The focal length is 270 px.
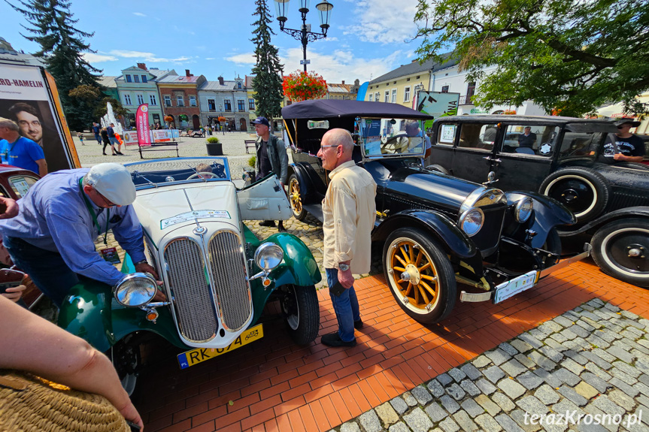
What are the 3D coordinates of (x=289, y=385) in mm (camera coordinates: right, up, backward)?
(-286, -1373, -2156)

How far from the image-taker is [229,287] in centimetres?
207

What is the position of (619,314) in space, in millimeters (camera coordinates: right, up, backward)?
(3271, -1093, -2961)

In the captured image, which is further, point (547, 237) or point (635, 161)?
point (635, 161)

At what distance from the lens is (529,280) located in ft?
8.36

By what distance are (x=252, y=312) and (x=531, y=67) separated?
8.92m

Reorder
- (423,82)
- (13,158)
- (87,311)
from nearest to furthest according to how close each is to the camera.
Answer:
(87,311), (13,158), (423,82)

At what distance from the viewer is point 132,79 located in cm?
4216

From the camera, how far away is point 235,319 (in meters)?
2.10

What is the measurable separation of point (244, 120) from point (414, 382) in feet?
170

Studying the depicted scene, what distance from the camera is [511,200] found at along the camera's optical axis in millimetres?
3307

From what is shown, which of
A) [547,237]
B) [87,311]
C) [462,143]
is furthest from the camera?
[462,143]

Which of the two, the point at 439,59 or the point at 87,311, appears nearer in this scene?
the point at 87,311

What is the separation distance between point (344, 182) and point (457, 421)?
6.27 feet

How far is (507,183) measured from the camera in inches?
189

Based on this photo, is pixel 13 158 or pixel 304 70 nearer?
pixel 13 158

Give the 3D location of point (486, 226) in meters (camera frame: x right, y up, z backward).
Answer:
(1.84, -0.12, -3.04)

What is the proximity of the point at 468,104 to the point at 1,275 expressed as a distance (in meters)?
29.4

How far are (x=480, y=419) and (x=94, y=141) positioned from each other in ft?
103

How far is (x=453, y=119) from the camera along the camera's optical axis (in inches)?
210

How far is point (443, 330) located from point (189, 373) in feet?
8.00

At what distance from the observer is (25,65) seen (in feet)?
14.5

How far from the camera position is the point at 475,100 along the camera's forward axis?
28.2 ft
